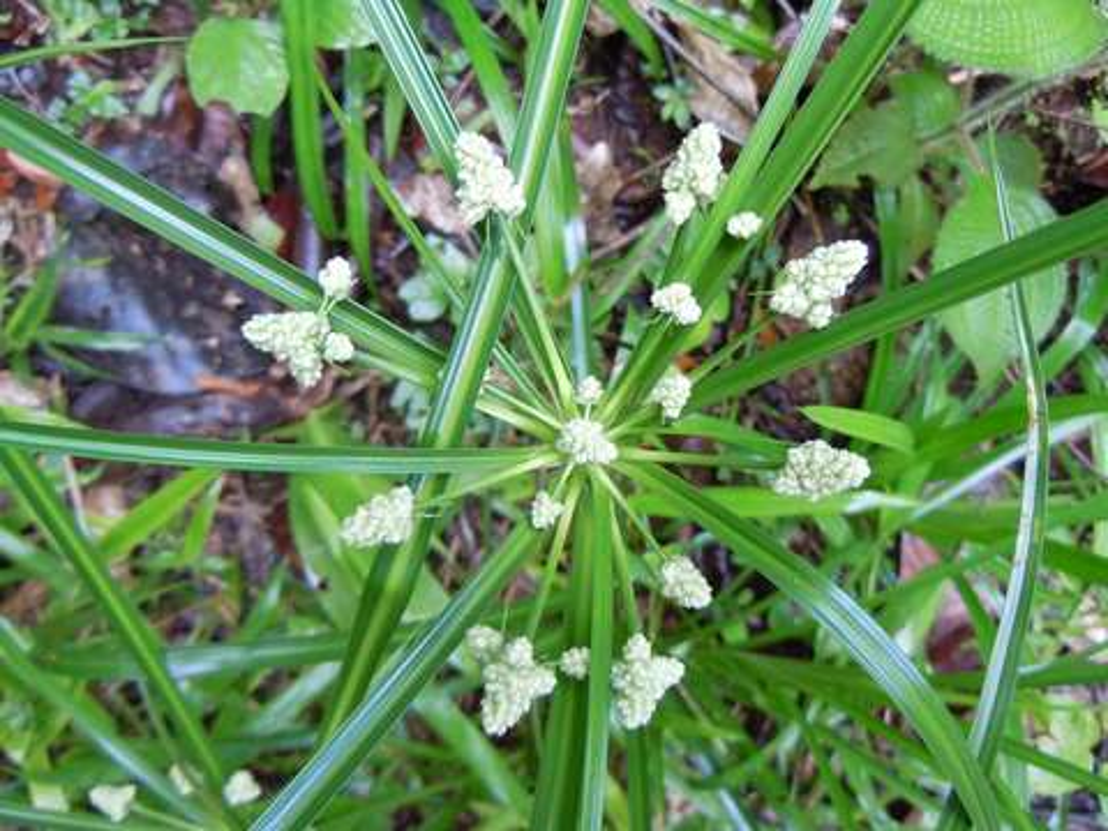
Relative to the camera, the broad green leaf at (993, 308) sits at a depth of 0.302m.
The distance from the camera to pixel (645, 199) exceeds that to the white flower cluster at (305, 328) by 0.154m.
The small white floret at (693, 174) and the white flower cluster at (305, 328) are 0.062m apart.
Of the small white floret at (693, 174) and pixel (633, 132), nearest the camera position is the small white floret at (693, 174).
